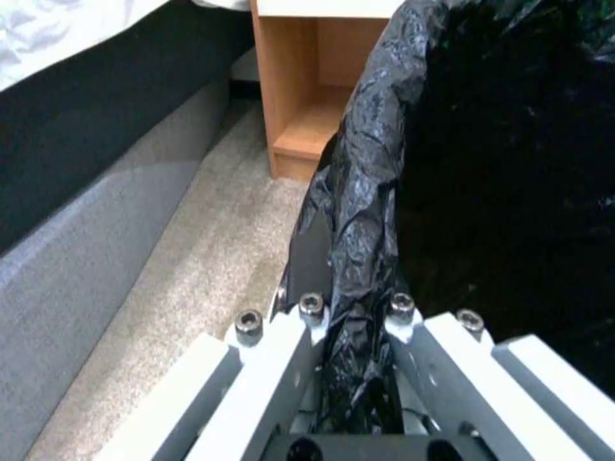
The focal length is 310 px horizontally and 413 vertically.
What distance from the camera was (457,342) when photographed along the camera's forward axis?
0.074 meters

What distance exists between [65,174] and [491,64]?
0.487 metres

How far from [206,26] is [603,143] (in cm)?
60.7

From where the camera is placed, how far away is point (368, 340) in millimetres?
90

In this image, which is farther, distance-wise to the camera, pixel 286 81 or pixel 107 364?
pixel 286 81

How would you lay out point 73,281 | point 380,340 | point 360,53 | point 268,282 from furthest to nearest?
point 360,53
point 268,282
point 73,281
point 380,340

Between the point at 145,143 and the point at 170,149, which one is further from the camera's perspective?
the point at 170,149

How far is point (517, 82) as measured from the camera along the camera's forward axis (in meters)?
0.170

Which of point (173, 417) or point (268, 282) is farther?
point (268, 282)

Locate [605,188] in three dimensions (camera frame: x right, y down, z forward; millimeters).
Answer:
(173, -17, 179)

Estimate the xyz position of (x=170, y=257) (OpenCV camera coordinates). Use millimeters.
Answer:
(-269, 43, 614)

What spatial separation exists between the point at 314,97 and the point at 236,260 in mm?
450

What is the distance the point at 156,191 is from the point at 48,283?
0.247 m

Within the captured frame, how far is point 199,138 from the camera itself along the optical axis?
0.805m

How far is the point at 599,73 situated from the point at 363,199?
145 millimetres

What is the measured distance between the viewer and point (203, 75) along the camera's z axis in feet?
2.055

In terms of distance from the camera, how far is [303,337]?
0.272 ft

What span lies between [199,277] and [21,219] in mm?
262

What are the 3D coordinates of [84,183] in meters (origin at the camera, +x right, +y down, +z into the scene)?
(-0.318, -0.048, 0.441)

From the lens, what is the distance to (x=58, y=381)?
0.430 m

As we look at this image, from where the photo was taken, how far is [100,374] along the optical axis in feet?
1.529

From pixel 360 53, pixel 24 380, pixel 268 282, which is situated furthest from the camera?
pixel 360 53

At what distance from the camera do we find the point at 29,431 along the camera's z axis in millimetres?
396
